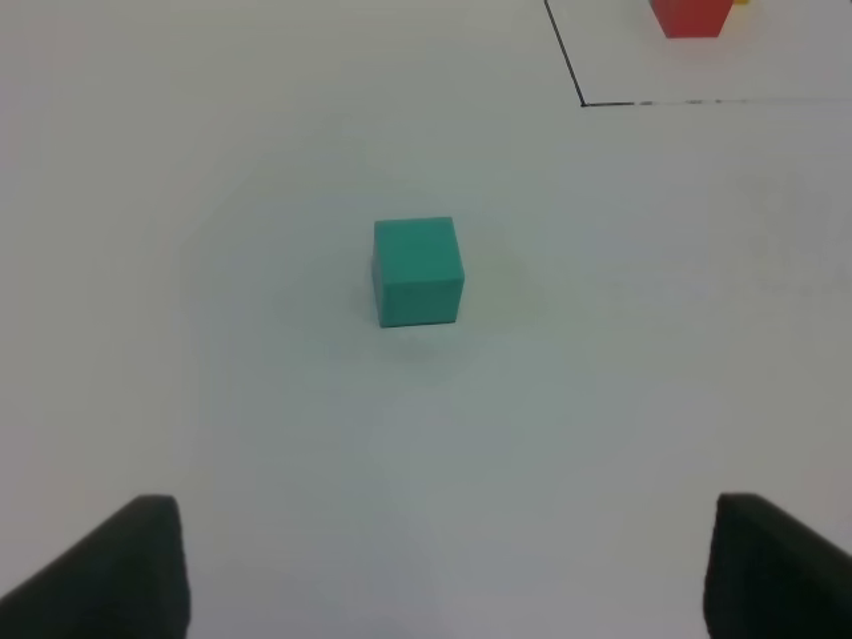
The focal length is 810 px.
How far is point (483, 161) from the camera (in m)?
0.424
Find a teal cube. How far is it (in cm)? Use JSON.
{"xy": [418, 269], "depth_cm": 34.3}
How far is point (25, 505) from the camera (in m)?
0.308
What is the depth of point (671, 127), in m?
0.447
